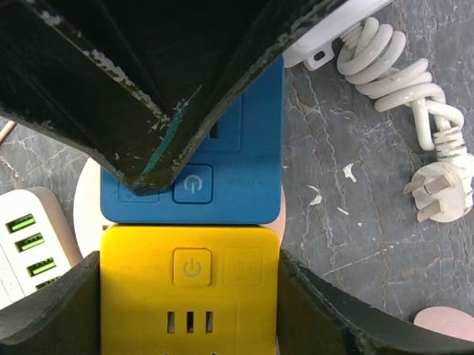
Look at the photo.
How far does the yellow cube plug adapter at (188, 323) lie from the point of view of this shot?
Estimated at 131mm.
